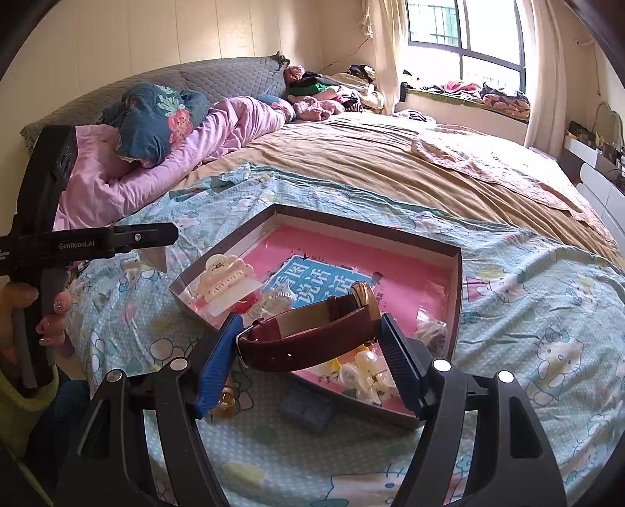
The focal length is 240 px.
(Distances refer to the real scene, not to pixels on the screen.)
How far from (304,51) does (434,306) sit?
9.490 feet

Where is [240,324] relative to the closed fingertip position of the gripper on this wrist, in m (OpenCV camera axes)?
(-0.035, -0.003, -0.018)

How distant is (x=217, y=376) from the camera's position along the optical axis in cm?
7.9

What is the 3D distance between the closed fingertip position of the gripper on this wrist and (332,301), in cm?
1.6

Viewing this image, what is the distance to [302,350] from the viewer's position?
9.4cm

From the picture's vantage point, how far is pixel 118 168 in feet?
1.589

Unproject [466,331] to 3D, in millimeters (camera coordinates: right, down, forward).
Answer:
(170, 81, 212)

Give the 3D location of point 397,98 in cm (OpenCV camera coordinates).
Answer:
(87.2, -159.5, 190.1)

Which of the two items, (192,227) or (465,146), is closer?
(192,227)

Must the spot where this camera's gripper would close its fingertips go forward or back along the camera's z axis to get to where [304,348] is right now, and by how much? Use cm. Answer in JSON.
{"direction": "back", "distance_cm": 3.5}

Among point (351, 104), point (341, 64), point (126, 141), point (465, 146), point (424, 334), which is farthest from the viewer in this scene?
point (341, 64)

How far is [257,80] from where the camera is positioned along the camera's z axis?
1.515 metres

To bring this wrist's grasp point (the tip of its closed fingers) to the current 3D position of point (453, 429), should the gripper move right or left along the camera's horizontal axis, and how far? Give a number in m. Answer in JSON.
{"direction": "right", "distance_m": 0.037}

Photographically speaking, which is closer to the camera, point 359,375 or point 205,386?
point 205,386

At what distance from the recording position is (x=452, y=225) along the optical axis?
0.365 meters

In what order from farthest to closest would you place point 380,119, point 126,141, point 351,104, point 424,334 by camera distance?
1. point 351,104
2. point 380,119
3. point 126,141
4. point 424,334

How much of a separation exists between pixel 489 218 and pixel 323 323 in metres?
0.439

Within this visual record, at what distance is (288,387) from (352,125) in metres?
1.234

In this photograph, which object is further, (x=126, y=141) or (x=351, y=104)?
(x=351, y=104)

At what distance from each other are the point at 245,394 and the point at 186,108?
809 mm

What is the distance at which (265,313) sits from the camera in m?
0.241

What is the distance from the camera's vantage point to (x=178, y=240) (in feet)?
1.346

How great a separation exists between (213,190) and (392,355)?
60.8 cm

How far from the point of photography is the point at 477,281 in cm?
26.4

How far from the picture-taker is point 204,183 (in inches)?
23.24

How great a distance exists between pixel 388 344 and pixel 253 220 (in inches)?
12.21

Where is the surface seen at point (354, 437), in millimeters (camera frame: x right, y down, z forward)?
(36, 148, 153)
